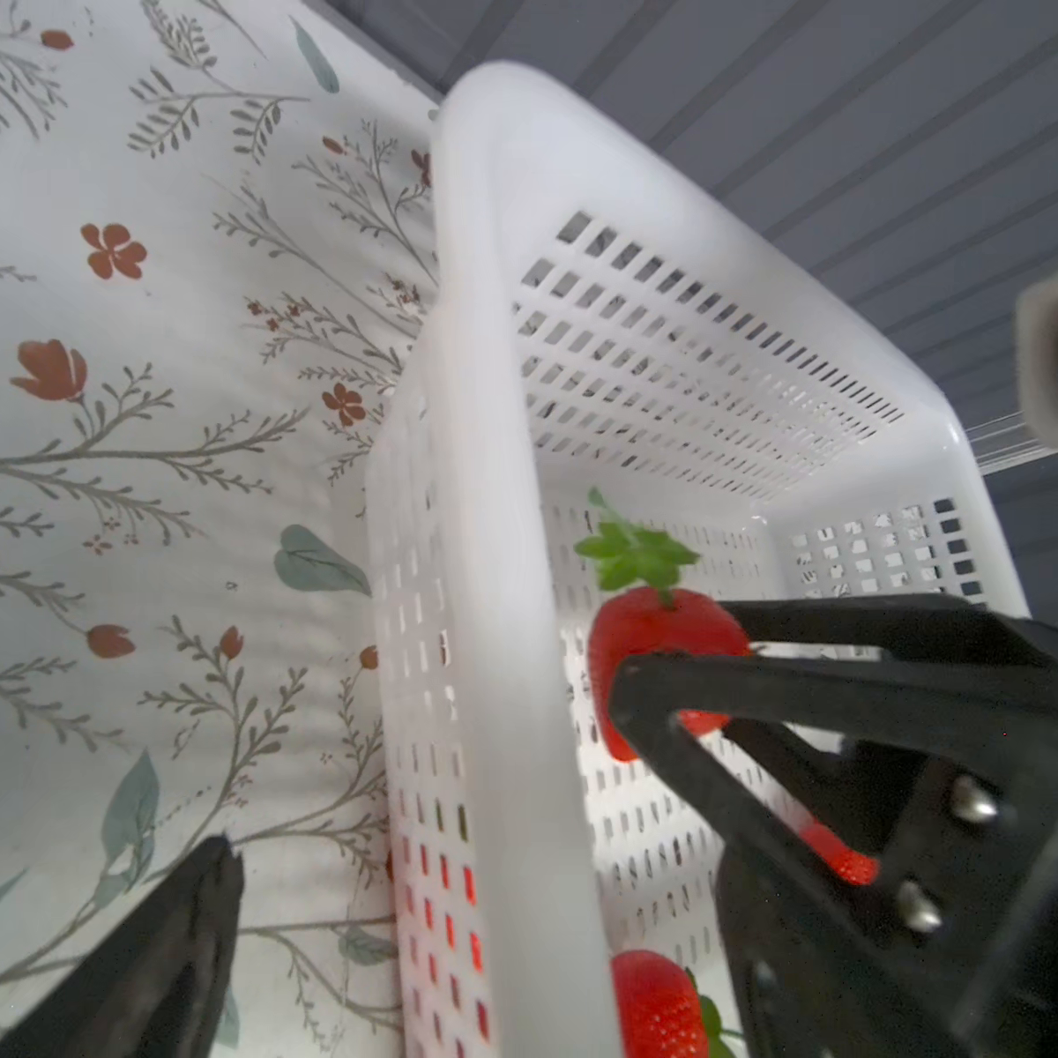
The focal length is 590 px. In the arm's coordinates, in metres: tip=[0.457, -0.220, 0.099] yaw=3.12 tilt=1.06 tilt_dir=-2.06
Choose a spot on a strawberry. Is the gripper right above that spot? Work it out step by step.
Strawberry: pixel (659, 1008)
Going straight down, the gripper lands at: (474, 864)
Error right in the image ≈ 0.098 m
Error up in the image ≈ -0.039 m
Image right, in the arm's axes = (cos(yaw), sin(yaw)) = (cos(3.12), sin(3.12)) = (-1.000, 0.022)
Image up, in the arm's axes = (-sin(yaw), cos(yaw)) = (-0.022, -1.000)
Move = error right × image right + error up × image up = 0.098 × (-1.000, 0.022) + (-0.039) × (-0.022, -1.000) = (-0.097, 0.041) m
New position = tip + move = (0.457, -0.220) + (-0.097, 0.041) = (0.360, -0.179) m
Length of the move = √((-0.097)² + 0.041²) = 0.105 m
Lined up (within 0.02 m)? 0.105 ≥ 0.02, so no
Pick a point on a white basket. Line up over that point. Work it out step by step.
White basket: pixel (636, 358)
Going straight down, the gripper lands at: (474, 864)
Error right in the image ≈ 0.079 m
Error up in the image ≈ 0.141 m
Image right, in the arm's axes = (cos(yaw), sin(yaw)) = (cos(3.12), sin(3.12)) = (-1.000, 0.022)
Image up, in the arm's axes = (-sin(yaw), cos(yaw)) = (-0.022, -1.000)
Move = error right × image right + error up × image up = 0.079 × (-1.000, 0.022) + 0.141 × (-0.022, -1.000) = (-0.082, -0.139) m
New position = tip + move = (0.457, -0.220) + (-0.082, -0.139) = (0.375, -0.359) m
Length of the move = √((-0.082)² + (-0.139)²) = 0.161 m
Already lined up (within 0.02 m)? 0.161 ≥ 0.02, so no
